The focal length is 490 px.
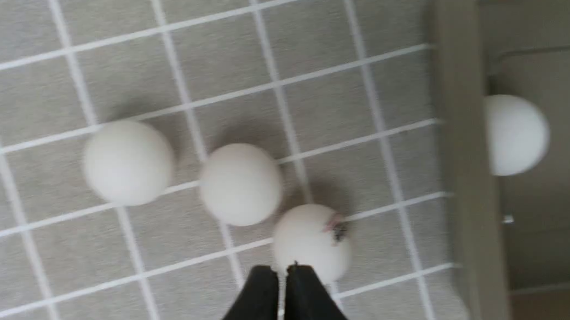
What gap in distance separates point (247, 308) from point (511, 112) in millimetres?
189

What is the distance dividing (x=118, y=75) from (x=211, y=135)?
0.054m

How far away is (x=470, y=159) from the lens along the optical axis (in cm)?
17.8

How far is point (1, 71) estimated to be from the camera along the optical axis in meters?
0.239

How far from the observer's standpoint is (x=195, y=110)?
0.251 metres

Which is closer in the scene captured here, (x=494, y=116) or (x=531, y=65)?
(x=494, y=116)

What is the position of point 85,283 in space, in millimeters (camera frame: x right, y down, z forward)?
(-101, 62, 247)

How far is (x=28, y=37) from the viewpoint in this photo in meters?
0.240

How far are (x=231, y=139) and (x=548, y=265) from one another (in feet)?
0.611

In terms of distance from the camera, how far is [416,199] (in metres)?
0.267

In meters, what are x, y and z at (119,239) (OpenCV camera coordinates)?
(-0.084, 0.041, 0.248)

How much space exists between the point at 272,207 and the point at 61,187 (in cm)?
10.7

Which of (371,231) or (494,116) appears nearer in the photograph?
(494,116)

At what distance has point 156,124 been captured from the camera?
0.249 metres

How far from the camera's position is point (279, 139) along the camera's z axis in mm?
257

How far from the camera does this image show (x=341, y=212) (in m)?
0.262

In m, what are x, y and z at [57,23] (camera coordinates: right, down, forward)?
(-0.111, -0.067, 0.242)

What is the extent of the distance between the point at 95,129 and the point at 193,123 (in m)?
0.048

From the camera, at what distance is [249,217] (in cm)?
22.5

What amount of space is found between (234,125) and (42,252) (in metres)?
0.115
